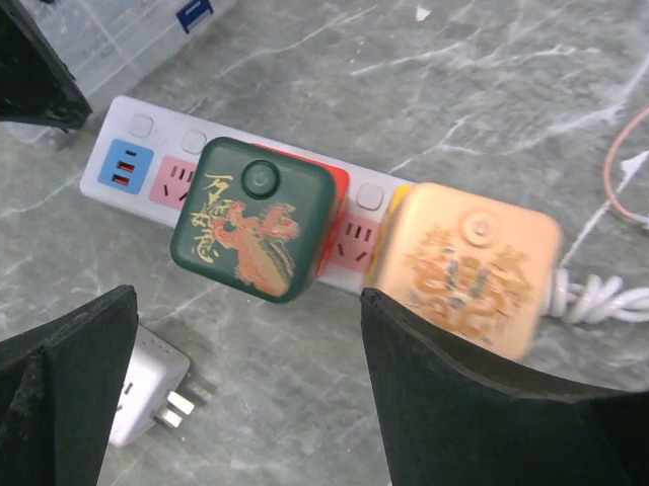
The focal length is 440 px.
From the camera's view, to catch the long white power strip near (152, 139) before it topples sideways into the green cube near (263, 199), put the support on its left or right side? Answer in JSON.
Answer:
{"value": "right"}
To line the long white power strip near (152, 139) up horizontally with the green cube near (263, 199) in the image, which way should it not slide, right or left? Answer in JSON.
Answer:
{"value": "left"}
